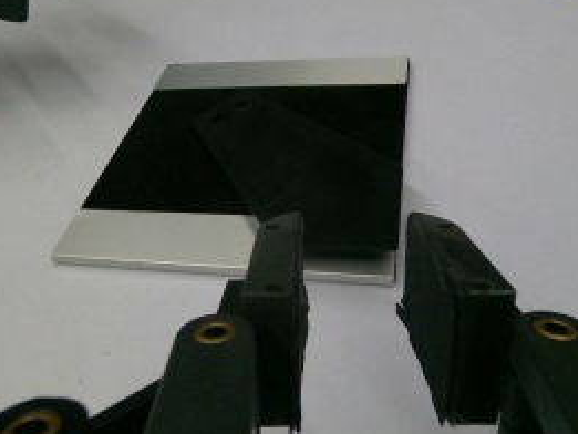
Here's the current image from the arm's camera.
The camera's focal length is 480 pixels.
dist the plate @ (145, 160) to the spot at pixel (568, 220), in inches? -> 8.3 in
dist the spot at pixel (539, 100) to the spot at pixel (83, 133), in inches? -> 10.4 in
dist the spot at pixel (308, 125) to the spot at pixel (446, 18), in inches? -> 5.7 in
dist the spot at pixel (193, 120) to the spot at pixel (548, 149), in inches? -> 7.4 in
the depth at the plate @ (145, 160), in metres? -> 0.266 m
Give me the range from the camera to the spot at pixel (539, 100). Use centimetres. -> 25.2 cm
